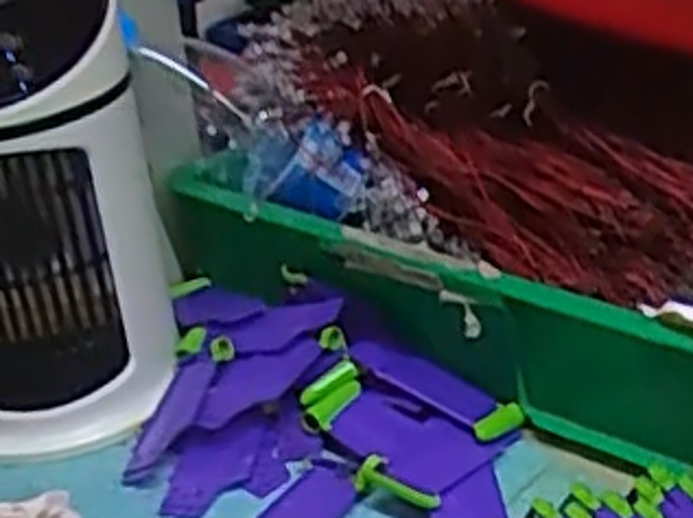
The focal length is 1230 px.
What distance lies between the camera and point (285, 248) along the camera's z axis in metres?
0.65

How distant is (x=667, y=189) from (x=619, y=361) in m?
0.09

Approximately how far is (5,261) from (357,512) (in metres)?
0.22

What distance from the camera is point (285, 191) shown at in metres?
0.69

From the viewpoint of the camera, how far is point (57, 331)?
0.68 metres

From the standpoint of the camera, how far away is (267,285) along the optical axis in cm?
68.5

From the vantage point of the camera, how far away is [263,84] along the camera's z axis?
2.355 feet

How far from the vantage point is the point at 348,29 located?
71.0 centimetres

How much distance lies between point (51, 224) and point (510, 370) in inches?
9.31

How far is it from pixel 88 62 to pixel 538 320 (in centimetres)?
23.4

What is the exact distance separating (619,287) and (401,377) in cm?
11.6

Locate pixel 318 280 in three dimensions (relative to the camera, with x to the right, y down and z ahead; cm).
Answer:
(-1.5, 1.2, 65.5)

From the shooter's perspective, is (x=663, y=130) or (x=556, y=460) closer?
(x=556, y=460)

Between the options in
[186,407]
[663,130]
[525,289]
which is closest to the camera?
[525,289]

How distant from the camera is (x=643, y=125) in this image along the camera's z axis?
0.68m

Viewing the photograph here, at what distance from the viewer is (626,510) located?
0.49 metres

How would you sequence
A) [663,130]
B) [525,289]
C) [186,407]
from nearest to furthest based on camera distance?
[525,289] < [186,407] < [663,130]

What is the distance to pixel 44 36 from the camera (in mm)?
530

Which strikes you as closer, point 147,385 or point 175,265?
point 147,385

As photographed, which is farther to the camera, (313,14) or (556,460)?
(313,14)

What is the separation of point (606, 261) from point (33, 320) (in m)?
0.31

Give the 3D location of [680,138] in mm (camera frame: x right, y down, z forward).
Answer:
(183, -65, 681)

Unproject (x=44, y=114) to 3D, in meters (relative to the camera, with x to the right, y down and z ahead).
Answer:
(-0.133, -0.063, 0.549)
